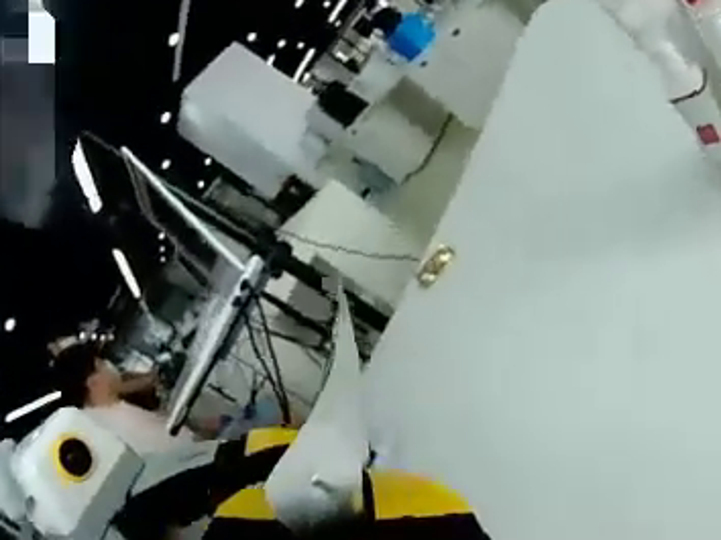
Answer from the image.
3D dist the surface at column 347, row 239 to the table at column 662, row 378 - 6.5 feet.
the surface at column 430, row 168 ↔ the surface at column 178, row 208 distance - 10.7 feet.
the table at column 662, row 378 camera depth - 0.7 feet.
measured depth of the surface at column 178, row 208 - 1.7 feet.
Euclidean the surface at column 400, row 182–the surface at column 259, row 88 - 6.6 feet.
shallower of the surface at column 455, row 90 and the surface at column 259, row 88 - The surface at column 455, row 90.
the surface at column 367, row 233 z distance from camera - 7.2 feet.
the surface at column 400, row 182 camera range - 13.4 feet.
